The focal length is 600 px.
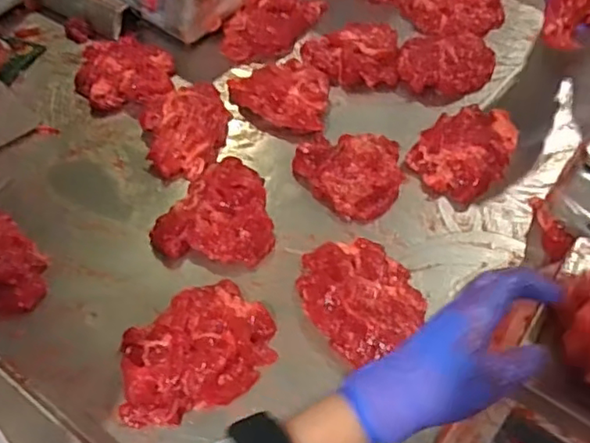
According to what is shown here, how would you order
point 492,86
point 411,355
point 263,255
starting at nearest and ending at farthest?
point 411,355 → point 263,255 → point 492,86

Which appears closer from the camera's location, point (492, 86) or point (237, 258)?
point (237, 258)

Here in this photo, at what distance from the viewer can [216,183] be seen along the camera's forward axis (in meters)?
0.728

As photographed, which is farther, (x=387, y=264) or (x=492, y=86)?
(x=492, y=86)

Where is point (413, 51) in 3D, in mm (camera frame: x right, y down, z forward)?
(177, -254, 893)

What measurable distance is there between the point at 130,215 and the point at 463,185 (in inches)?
16.66

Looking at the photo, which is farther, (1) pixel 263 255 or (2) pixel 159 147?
(2) pixel 159 147

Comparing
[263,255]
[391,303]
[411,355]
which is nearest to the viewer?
[411,355]

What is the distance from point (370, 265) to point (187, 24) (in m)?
0.493

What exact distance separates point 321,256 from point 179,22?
46.0 cm

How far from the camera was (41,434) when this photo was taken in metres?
0.595

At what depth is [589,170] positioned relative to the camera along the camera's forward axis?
0.689m

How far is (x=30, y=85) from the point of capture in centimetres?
89.5

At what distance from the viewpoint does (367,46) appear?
902 mm

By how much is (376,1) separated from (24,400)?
0.787 metres

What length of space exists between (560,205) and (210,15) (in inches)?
22.82

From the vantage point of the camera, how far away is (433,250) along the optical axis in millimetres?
735

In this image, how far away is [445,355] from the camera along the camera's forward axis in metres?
0.357

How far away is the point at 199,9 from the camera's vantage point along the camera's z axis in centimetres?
91.6

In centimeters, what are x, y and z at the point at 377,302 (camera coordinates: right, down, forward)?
(8.9, 8.8, 64.8)

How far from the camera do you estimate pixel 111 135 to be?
0.841m

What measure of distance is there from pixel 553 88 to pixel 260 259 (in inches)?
20.75

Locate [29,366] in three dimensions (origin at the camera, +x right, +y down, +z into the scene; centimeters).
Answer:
(-27.9, 15.2, 64.1)
